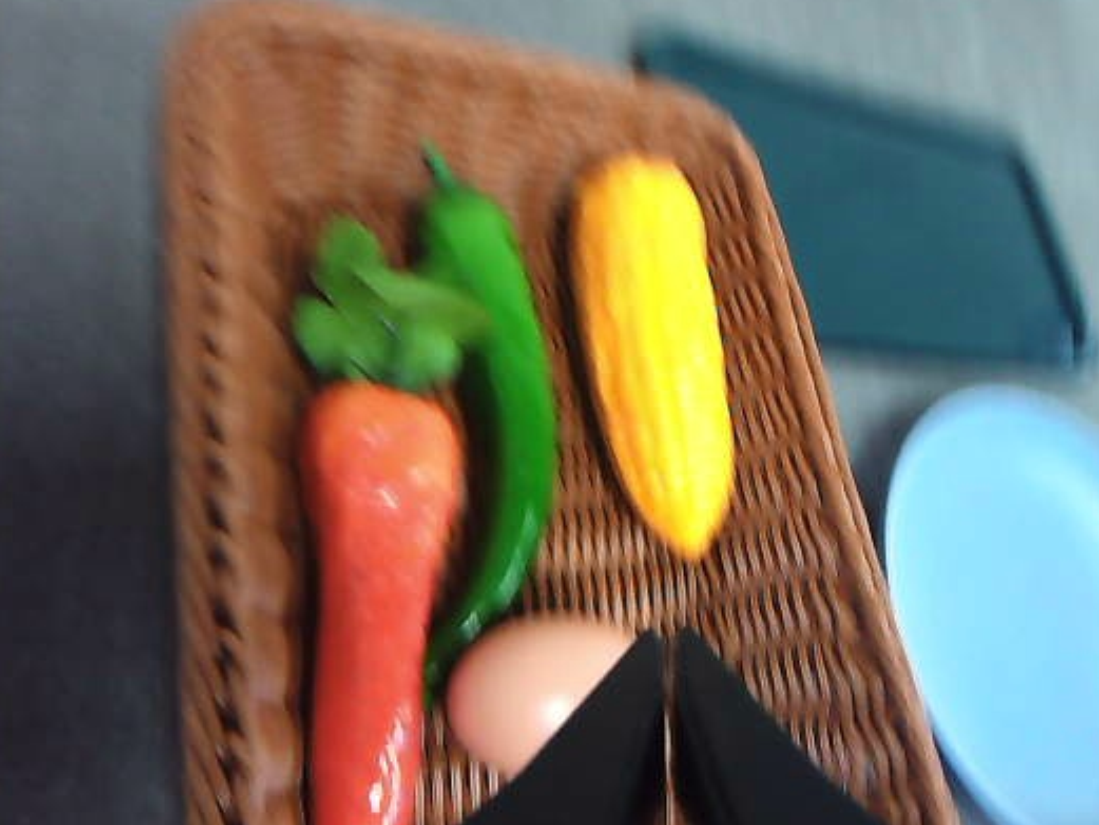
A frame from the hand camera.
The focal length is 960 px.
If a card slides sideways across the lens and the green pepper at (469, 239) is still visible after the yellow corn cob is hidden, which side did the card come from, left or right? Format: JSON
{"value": "right"}
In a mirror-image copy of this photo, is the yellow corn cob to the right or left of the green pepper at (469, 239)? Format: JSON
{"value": "left"}
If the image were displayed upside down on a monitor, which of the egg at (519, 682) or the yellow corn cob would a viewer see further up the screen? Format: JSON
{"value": "the egg"}
